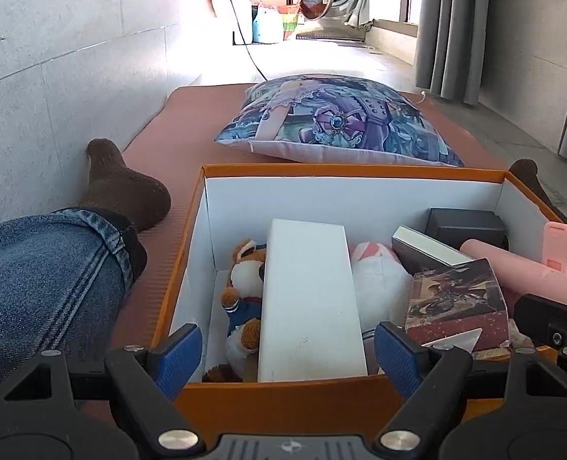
Operator: camera to the surface at column 420, row 427 distance pls
Measure in cm. Reply in plain English.
Robot: I'd estimate 6.1 centimetres.
Operator: please estimate depth for the surface at column 109, row 16
Measure in cm. Reply in plain English.
Robot: The depth is 54.9 centimetres.
Operator: Which one's nearer, the surface at column 7, row 128 or the surface at column 280, row 70? Reply in plain English.
Robot: That would be the surface at column 7, row 128.
Operator: What's the spatial distance between the surface at column 43, row 11 and the surface at column 420, row 427 (cm)? Reply in plain English.
Robot: I'd say 54.8 centimetres.
